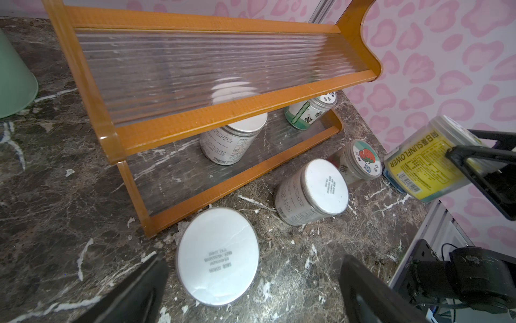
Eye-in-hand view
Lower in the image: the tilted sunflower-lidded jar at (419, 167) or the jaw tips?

The jaw tips.

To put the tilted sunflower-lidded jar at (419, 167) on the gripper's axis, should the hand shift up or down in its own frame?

down

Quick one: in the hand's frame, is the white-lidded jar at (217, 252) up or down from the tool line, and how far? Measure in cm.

7.0 down

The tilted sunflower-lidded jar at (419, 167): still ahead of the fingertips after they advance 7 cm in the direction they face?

Yes.

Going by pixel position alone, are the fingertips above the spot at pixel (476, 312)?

Yes.

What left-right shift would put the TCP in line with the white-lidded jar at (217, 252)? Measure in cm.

3.5 to the left

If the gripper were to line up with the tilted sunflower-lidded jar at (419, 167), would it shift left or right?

right

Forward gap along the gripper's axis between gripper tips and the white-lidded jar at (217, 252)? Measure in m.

0.061

